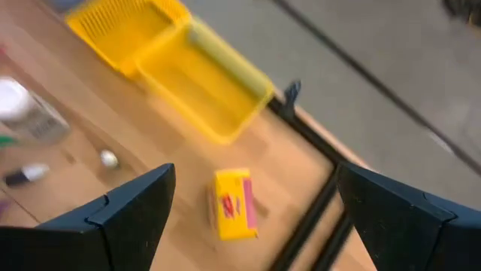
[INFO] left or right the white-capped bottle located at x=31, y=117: Left.
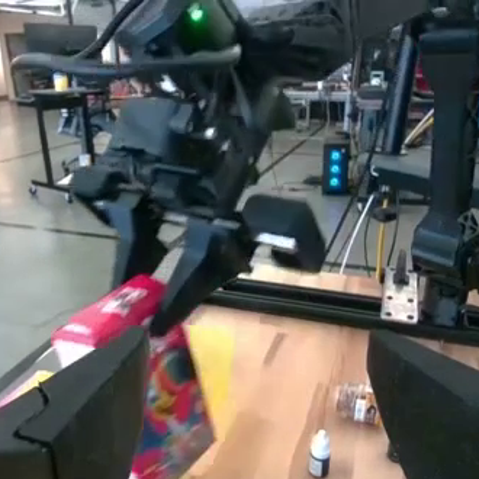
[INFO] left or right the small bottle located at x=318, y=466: Right.
